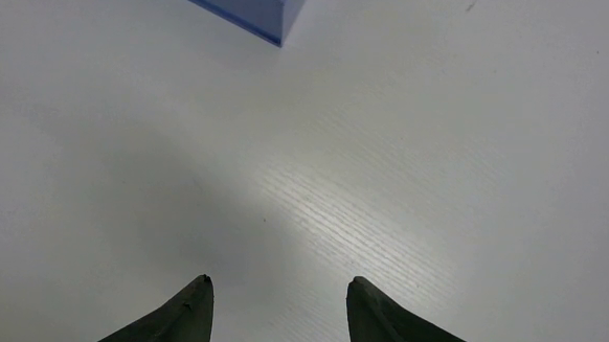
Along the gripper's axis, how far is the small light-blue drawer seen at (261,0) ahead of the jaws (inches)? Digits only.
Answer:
8.4
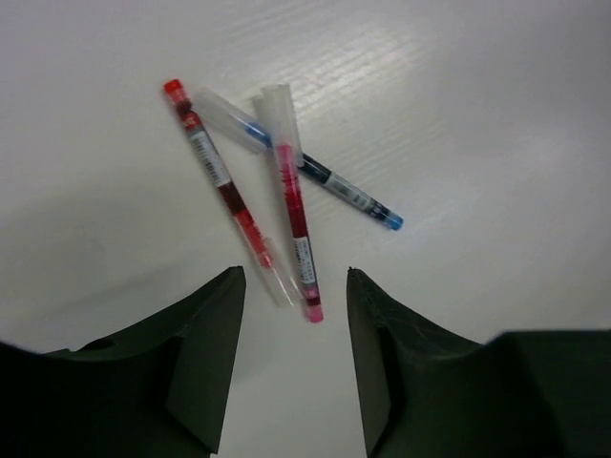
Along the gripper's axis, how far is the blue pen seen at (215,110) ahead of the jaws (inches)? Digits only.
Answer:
3.7
